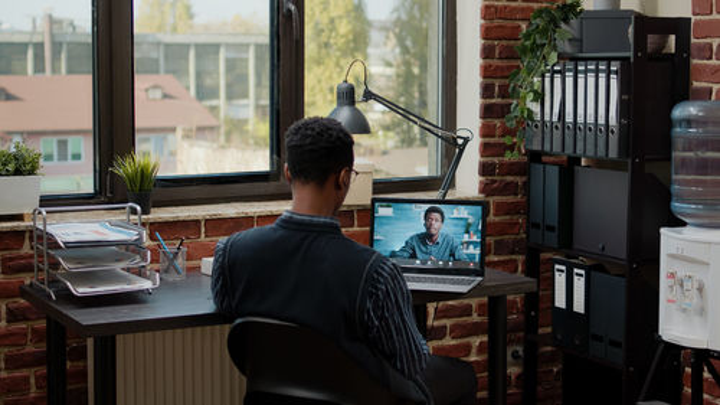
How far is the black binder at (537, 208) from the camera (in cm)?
397.1
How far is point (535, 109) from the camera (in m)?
3.896
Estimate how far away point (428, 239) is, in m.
3.344
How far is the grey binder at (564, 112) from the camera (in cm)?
371.5
